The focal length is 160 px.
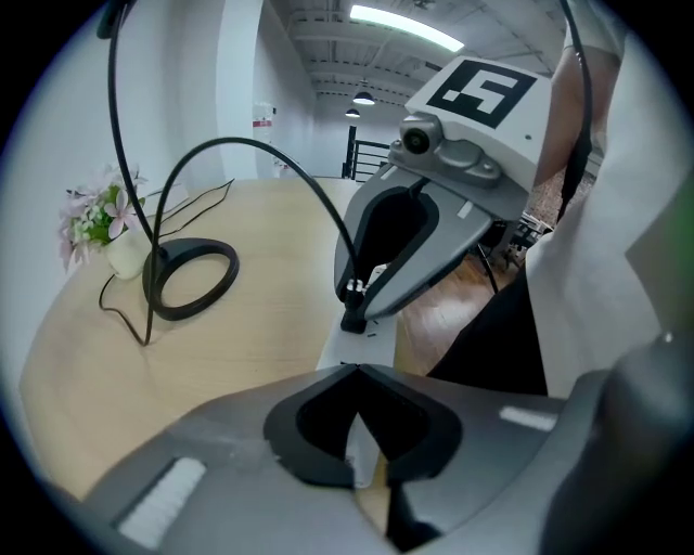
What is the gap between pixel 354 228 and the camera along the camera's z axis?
0.126 metres

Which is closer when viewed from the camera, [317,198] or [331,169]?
[317,198]

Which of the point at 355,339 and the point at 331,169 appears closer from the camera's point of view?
the point at 355,339

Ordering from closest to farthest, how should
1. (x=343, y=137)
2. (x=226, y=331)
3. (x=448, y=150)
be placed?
(x=448, y=150)
(x=226, y=331)
(x=343, y=137)

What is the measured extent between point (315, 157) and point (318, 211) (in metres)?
3.886

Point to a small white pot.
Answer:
(125, 255)

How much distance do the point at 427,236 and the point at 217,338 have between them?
0.697 ft

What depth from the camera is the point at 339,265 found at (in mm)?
124

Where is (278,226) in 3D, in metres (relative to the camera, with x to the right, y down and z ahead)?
(-0.138, -0.105, 0.297)

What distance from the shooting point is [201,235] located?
0.255 metres

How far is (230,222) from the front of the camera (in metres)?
0.296

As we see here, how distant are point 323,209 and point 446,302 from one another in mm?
1405

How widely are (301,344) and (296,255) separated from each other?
0.139 m

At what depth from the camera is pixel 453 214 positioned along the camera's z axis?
0.330 feet

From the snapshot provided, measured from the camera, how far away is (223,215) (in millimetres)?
320

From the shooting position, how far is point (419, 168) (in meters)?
0.111

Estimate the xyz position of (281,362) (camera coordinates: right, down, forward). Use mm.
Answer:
(-61, 75, 133)

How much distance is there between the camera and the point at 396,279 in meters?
0.108
